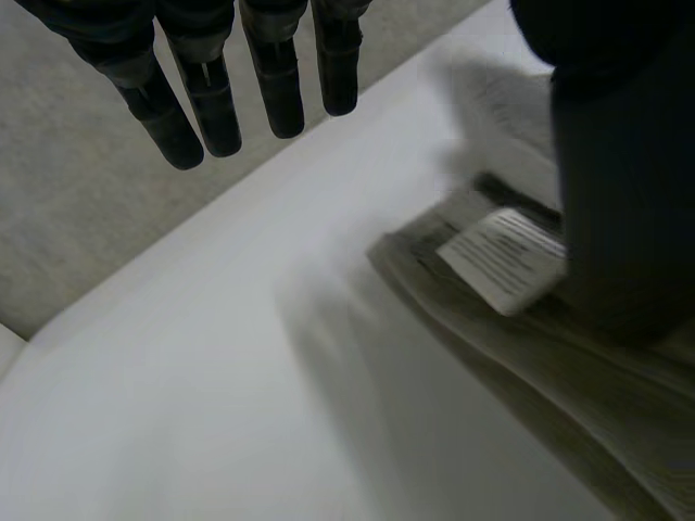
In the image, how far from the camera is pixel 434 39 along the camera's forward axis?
631mm

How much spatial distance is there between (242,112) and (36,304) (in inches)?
15.96

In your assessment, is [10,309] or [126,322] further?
[10,309]

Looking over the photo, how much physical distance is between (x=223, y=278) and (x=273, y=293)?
0.09m

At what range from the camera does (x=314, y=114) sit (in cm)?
62.1

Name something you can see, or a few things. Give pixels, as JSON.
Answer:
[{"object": "white label", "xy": [505, 259]}, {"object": "towel", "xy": [608, 403]}]

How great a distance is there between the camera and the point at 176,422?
0.778ft

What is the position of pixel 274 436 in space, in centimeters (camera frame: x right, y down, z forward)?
(-3.3, 7.7, 19.0)

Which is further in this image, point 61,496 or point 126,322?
point 126,322

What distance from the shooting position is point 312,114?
0.62 m

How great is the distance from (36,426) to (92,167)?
0.35m

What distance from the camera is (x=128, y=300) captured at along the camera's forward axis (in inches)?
18.53

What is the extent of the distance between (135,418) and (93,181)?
42.5 centimetres

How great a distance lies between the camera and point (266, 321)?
0.27m

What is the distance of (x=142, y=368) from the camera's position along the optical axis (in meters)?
0.32

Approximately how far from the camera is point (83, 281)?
0.61 meters

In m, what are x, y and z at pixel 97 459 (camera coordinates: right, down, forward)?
(-0.151, 0.117, 0.253)
